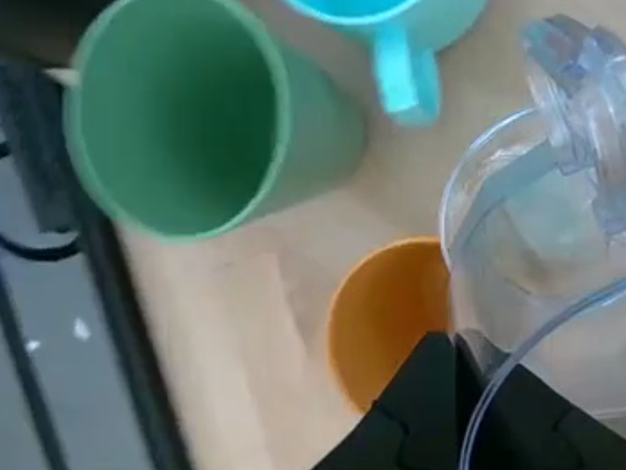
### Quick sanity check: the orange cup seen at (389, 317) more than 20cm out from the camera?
Yes

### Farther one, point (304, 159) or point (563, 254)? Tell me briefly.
Looks like point (304, 159).

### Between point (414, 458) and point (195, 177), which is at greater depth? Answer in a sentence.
Point (195, 177) is further.

